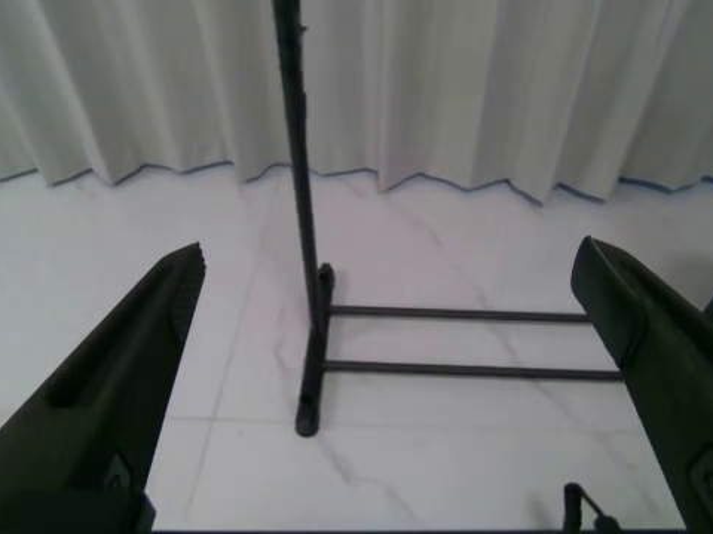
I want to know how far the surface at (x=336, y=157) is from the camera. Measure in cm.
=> 137.8 centimetres
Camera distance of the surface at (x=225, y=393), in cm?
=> 89.1 centimetres
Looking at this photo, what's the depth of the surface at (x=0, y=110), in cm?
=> 129.8 centimetres
